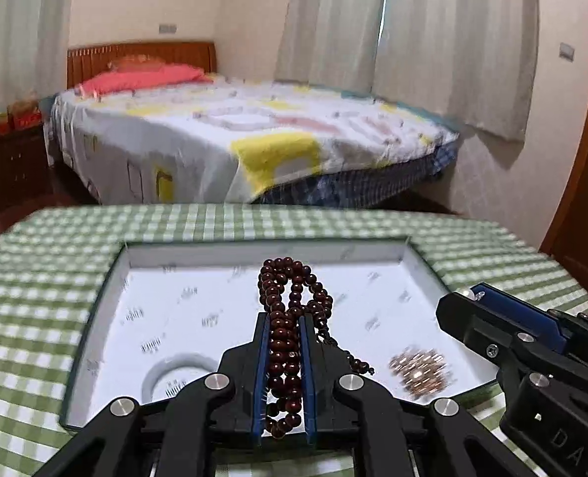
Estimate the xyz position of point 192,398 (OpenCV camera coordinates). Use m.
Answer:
(-0.026, 0.041, 0.068)

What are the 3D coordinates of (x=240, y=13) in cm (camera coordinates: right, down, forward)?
(-44.4, -194.5, 208.2)

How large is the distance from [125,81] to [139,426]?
6.828 feet

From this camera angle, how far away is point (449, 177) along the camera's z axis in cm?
157.5

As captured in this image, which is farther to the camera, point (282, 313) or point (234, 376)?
point (282, 313)

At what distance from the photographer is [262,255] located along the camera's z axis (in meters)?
0.327

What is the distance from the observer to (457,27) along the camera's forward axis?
112.4cm

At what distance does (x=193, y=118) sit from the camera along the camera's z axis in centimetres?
66.3

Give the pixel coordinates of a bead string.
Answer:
(285, 304)

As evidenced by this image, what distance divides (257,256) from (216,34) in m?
2.859

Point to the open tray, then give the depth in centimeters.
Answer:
[96, 319], 20.6 centimeters

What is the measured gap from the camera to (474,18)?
3.473 ft

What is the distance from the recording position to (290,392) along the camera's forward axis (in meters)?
0.102

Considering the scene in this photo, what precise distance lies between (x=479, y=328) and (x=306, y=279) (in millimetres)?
79

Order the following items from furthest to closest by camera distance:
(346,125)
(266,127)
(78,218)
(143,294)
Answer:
(346,125), (266,127), (78,218), (143,294)

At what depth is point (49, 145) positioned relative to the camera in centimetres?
161.8

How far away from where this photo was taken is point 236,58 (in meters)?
2.295

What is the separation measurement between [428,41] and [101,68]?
218.7cm

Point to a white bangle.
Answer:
(173, 374)

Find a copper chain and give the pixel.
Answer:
(419, 369)

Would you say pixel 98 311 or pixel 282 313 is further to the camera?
pixel 98 311
